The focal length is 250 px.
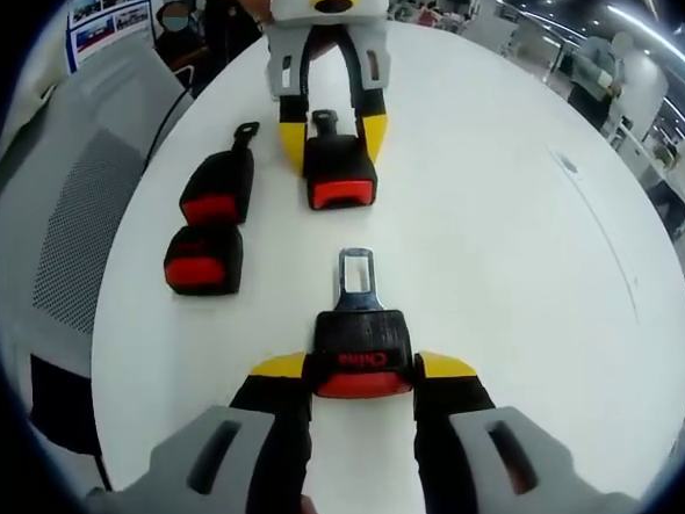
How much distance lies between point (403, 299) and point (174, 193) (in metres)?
0.23

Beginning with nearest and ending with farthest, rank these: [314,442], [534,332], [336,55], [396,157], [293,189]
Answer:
[314,442] < [534,332] < [293,189] < [396,157] < [336,55]

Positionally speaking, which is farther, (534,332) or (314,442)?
(534,332)

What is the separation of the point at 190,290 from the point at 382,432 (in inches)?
5.70

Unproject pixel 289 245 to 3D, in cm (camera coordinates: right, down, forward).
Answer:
(-3.7, -0.8, 17.3)

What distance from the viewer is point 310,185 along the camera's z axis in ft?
0.55

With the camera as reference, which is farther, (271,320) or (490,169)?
(490,169)

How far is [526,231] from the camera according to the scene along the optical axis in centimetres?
18.9

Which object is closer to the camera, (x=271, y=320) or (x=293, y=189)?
(x=271, y=320)

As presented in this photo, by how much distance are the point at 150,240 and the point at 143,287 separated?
0.05m

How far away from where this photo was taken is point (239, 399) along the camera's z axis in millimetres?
69

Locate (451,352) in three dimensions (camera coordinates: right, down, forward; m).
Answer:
(0.068, 0.060, 0.136)

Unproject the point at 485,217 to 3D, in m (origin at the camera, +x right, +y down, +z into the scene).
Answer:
(0.129, -0.035, 0.194)

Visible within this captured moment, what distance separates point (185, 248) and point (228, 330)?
0.190 feet

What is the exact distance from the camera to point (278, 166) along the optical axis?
8.50 inches

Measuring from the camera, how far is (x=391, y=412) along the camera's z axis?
0.12 metres

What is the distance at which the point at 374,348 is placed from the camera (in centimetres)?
11.4

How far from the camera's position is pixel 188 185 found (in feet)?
0.53

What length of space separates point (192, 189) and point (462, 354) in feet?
0.72

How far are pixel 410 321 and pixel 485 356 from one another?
5.9 cm

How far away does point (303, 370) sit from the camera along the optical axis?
0.301ft

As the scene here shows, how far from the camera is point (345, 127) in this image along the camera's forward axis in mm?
249

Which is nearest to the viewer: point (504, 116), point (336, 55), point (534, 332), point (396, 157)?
point (534, 332)
